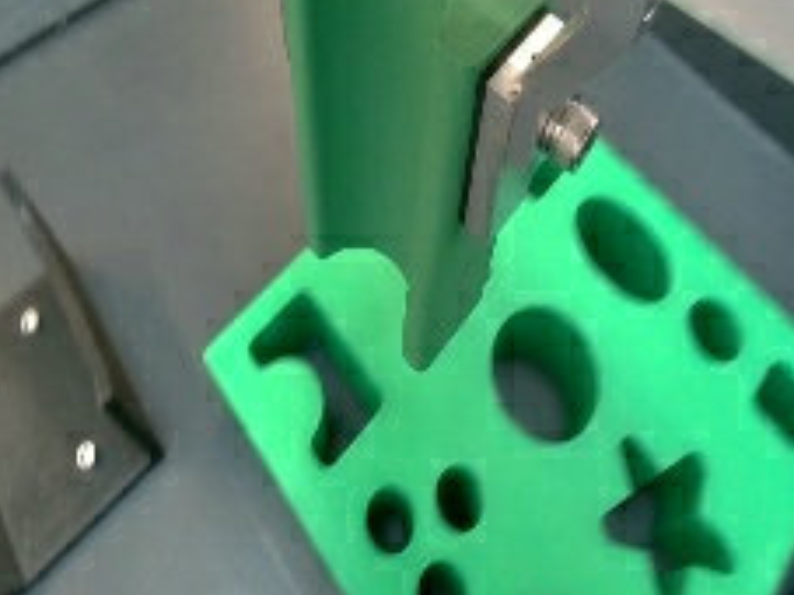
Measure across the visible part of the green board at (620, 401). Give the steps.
Actual size ≈ 24.3 cm
Opposite edges: (337, 575), (776, 307)
Size in the image = √((776 − 337)² + (575 − 307)²) = 514 px
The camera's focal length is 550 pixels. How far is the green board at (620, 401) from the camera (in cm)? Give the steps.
Depth = focal length × actual size / size in the image = 550 × 24.3 / 514 = 26.0 cm
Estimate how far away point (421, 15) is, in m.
0.129
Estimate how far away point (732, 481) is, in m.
0.246
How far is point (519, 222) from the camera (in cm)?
30.0
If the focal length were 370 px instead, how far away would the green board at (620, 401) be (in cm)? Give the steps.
Depth = focal length × actual size / size in the image = 370 × 24.3 / 514 = 17.5 cm
